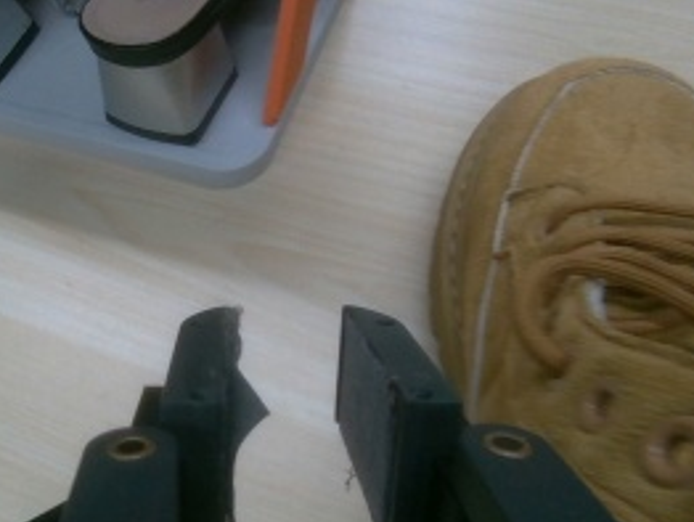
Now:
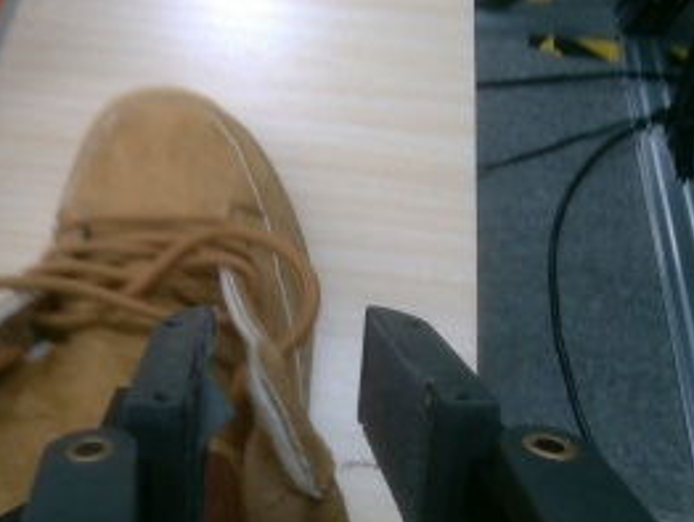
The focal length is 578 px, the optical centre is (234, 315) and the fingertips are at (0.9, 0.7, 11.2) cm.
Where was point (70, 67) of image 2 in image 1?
[422, 34]
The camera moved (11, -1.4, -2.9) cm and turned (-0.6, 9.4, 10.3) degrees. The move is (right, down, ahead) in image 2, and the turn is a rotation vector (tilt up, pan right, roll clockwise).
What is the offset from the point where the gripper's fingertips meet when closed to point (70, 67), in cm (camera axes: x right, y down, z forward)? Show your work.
Match in image 1: (422, 34)
Lens distortion: small
Without the rotation = (422, 34) rotated by (0.6, -9.4, -10.3) degrees = (271, 15)
Disparity in x = 271 - 70 = 201 px
Pixels from centre = 271 - 234 = 37 px
Depth = (focal length × move right - pixels from centre × move ahead) / disparity = (578 × 11 - 37 × (-2.9)) / 201 = (6358 - (-107.3)) / 201 = 6465.3 / 201 = 32.2 cm
Right of the camera = (x - centre x) × depth / focal length = (70 - 234) × 32.2 / 578 = -9.1 cm
Down from the camera = (y - centre y) × depth / focal length = (67 - 315) × 32.2 / 578 = -13.8 cm
Offset = (right, down, depth) - fingertips = (-9.1, -13.8, 32.2) - (0.9, 0.7, 11.2) = (-10.0, -14.5, 21.0) cm
Would closing now pinch that exact spot? no
